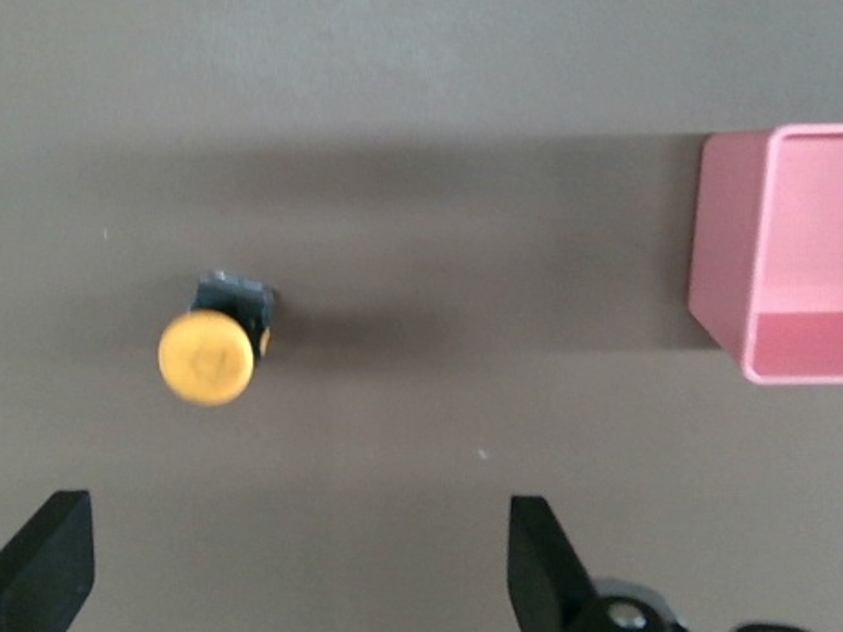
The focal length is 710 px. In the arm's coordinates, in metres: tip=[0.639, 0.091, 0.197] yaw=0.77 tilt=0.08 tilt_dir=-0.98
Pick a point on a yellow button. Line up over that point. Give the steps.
Yellow button: at (208, 356)
Where the gripper would land: (334, 296)
Gap right in the image ≈ -0.049 m
Gap up in the image ≈ -0.004 m
Image right, in the arm's axes = (cos(yaw), sin(yaw)) = (cos(0.77), sin(0.77)) = (0.718, 0.696)
Image up, in the arm's axes = (-sin(yaw), cos(yaw)) = (-0.696, 0.718)
Move = gap right * image right + gap up * image up = -0.049 * (0.718, 0.696) + (-0.004) * (-0.696, 0.718) = (-0.032, -0.037) m
New position = tip + move = (0.639, 0.091) + (-0.032, -0.037) = (0.607, 0.054) m
Length of the move = sqrt((-0.032)^2 + (-0.037)^2) = 0.049 m
Already lined up (within 0.02 m)? 0.049 >= 0.02, so no
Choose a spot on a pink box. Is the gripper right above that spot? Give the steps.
Pink box: at (836, 255)
Where the gripper would land: (334, 296)
Gap right in the image ≈ 0.256 m
Gap up in the image ≈ 0.018 m
Image right, in the arm's axes = (cos(yaw), sin(yaw)) = (cos(0.77), sin(0.77)) = (0.718, 0.696)
Image up, in the arm's axes = (-sin(yaw), cos(yaw)) = (-0.696, 0.718)
Move = gap right * image right + gap up * image up = 0.256 * (0.718, 0.696) + 0.018 * (-0.696, 0.718) = (0.171, 0.191) m
New position = tip + move = (0.639, 0.091) + (0.171, 0.191) = (0.810, 0.282) m
Length of the move = sqrt(0.171^2 + 0.191^2) = 0.256 m
Lined up (within 0.02 m)? 0.256 >= 0.02, so no
